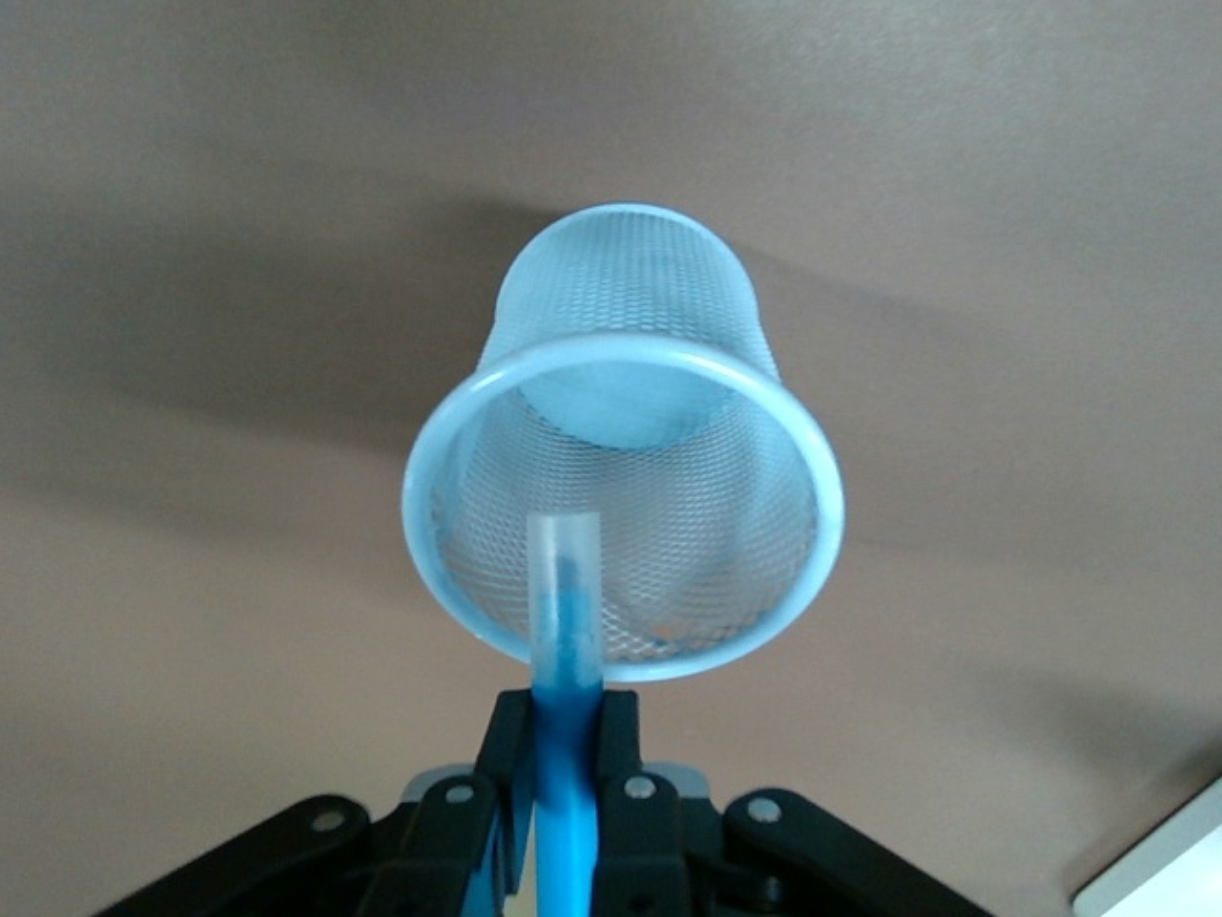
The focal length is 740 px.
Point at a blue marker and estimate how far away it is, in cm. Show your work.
Location: (568, 677)
Endpoints: (535, 715), (594, 714)
Size in the image = √((594 − 535)² + (715 − 714)²) = 59 px
Actual size ≈ 1.2 cm
Depth = focal length × actual size / size in the image = 740 × 1.2 / 59 = 15.1 cm
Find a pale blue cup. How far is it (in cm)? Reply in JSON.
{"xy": [621, 440], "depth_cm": 24.1}
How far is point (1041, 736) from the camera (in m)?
0.325
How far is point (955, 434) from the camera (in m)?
0.242
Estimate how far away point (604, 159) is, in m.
0.199
